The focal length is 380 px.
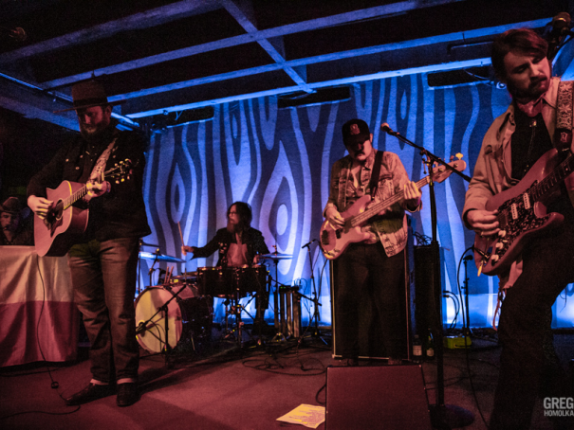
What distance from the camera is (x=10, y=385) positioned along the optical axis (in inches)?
134

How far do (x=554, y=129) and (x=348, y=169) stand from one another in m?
1.94

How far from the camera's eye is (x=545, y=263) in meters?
1.57

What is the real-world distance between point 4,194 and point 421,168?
7.34 meters

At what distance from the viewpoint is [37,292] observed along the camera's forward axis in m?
4.05

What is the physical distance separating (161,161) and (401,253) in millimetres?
6655

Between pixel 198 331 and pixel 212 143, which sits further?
pixel 212 143

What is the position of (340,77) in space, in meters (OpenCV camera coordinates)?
(0.90, -2.33, 6.36)

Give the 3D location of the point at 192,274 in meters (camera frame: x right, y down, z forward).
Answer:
(-1.29, 0.81, 5.20)

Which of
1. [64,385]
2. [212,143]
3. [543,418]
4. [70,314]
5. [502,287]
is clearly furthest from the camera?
[212,143]

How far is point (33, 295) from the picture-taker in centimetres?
403

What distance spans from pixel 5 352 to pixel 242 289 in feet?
8.06

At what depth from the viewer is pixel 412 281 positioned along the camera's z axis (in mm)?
3954

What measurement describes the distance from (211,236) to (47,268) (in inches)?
145

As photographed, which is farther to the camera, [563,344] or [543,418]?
[563,344]

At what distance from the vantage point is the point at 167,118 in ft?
27.2

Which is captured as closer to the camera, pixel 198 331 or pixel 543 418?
pixel 543 418

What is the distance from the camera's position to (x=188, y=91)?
7383 mm

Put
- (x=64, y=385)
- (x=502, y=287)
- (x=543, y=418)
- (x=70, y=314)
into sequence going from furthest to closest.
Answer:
(x=70, y=314)
(x=64, y=385)
(x=543, y=418)
(x=502, y=287)

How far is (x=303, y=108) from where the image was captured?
24.1ft

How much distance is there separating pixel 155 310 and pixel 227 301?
3.08 ft

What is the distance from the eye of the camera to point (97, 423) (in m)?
2.45

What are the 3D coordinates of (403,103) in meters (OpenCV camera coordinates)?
(2.09, -1.99, 6.69)
